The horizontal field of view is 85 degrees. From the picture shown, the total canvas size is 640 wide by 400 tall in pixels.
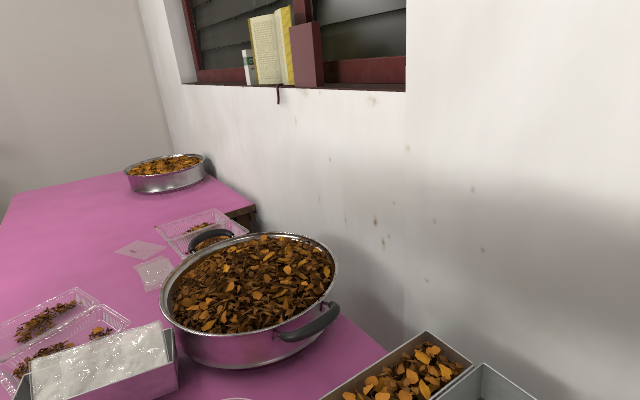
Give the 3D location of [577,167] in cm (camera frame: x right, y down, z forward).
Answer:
(32.5, -4.1, 44.3)

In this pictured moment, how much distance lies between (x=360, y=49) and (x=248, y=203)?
77.1 cm

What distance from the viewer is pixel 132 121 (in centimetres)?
228.6

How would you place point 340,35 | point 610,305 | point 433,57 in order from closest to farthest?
1. point 610,305
2. point 433,57
3. point 340,35

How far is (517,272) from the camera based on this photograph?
21.75 inches

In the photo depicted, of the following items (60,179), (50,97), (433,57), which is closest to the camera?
(433,57)

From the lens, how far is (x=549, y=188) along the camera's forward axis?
478 mm

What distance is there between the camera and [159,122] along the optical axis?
237.8cm

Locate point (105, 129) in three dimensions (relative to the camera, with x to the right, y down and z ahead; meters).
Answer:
(-1.350, -0.444, 2.213)

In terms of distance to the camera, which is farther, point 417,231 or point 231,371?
point 417,231

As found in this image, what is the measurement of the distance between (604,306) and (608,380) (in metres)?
0.113

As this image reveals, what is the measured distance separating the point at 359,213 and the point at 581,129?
0.497 meters

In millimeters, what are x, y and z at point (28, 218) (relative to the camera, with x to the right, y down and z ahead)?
(-1210, 77, 1459)

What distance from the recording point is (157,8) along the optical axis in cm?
181.7

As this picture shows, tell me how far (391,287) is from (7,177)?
7.550 feet

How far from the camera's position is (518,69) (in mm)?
468

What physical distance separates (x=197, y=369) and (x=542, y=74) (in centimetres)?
72.7

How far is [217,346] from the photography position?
0.613 m

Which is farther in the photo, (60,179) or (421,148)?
(60,179)

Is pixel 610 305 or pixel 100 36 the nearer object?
pixel 610 305

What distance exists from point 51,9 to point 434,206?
235.5cm

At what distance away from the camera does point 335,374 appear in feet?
2.028

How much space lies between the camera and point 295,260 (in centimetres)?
76.0
